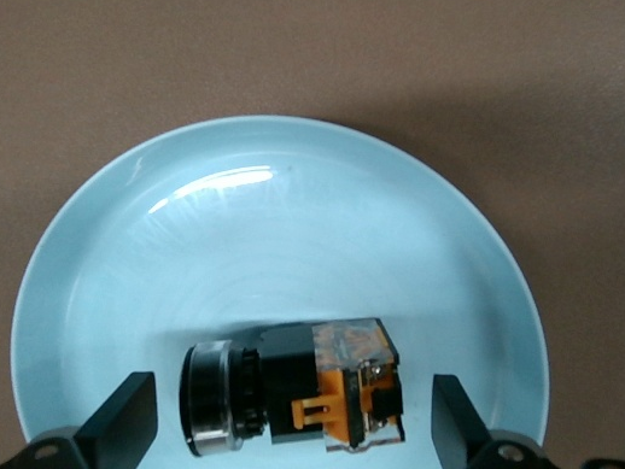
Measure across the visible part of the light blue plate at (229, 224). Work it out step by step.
True span ≈ 17.4 cm
Opposite edges: (16, 311), (536, 311)
Span in the image = 536 − 16 = 520 px
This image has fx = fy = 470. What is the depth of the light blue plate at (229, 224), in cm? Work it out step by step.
Depth = focal length × true span ÷ span in the image = 470 × 17.4 ÷ 520 = 15.7 cm
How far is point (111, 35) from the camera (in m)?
0.164
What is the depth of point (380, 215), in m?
0.154
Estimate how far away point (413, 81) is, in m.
0.157
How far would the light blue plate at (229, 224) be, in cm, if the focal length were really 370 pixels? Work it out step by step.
Depth = focal length × true span ÷ span in the image = 370 × 17.4 ÷ 520 = 12.4 cm
